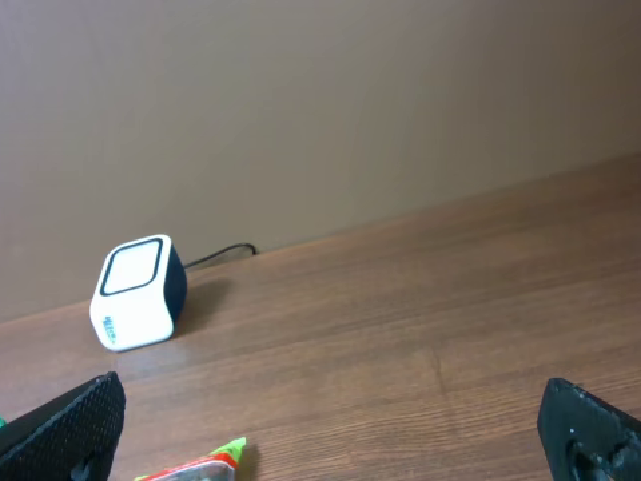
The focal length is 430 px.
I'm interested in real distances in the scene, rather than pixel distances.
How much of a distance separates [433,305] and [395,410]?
0.13 m

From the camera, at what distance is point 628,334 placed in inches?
12.57

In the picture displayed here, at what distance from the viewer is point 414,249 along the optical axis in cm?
52.7

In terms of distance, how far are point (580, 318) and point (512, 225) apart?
18.4 cm

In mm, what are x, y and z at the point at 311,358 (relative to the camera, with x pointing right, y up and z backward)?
(-8, -108, -399)

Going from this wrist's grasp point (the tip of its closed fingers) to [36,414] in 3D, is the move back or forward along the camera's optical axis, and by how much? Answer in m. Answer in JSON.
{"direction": "back", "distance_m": 0.022}

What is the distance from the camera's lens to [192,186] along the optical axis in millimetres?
600

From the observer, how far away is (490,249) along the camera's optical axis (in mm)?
480

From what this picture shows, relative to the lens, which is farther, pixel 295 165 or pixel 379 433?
pixel 295 165

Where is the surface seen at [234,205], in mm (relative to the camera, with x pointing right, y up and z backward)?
(-120, 50, -613)

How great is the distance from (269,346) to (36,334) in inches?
15.23

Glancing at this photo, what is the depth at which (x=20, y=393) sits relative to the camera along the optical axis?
0.49 m

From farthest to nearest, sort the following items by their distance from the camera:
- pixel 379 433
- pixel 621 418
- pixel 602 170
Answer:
pixel 602 170 > pixel 379 433 > pixel 621 418

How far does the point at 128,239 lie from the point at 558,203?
22.97 inches

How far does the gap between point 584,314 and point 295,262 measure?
34.3cm

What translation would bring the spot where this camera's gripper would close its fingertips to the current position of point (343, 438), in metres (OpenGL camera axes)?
(0.015, -0.108, -0.215)

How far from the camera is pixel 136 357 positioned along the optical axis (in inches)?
19.13

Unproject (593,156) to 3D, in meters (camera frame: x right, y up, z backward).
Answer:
(0.383, 0.117, -0.592)

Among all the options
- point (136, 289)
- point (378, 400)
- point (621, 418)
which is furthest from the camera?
point (136, 289)

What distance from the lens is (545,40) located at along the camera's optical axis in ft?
1.73

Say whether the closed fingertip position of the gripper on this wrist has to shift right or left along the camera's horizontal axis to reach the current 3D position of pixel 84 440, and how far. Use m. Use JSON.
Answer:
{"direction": "left", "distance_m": 0.046}

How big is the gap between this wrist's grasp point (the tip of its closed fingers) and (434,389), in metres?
0.26

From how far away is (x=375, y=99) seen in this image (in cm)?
55.5

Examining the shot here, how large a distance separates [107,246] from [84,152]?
0.14 meters

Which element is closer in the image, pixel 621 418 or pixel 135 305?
pixel 621 418

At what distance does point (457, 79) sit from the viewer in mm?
545

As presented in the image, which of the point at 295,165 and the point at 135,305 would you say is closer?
the point at 135,305
